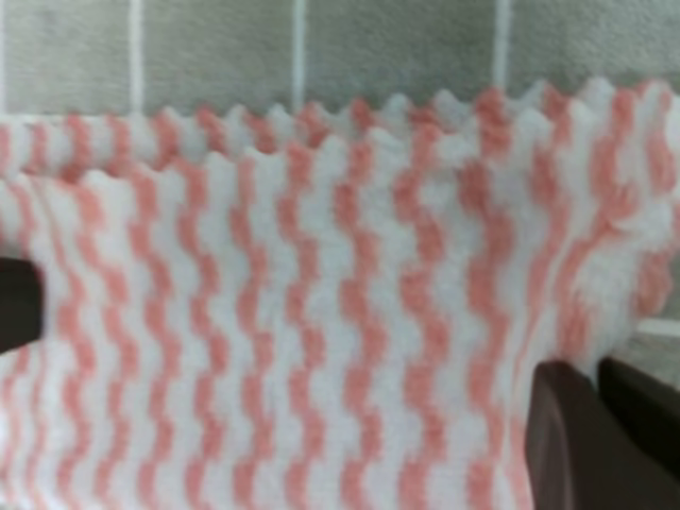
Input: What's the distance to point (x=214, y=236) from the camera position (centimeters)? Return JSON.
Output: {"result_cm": 16}
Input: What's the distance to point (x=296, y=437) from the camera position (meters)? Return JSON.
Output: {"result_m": 0.16}
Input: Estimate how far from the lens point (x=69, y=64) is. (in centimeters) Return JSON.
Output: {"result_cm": 18}
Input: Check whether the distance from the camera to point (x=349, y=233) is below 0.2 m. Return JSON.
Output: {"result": true}
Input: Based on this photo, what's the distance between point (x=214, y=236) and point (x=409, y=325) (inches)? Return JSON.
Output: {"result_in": 2}
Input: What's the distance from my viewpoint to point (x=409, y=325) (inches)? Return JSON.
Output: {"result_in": 6}
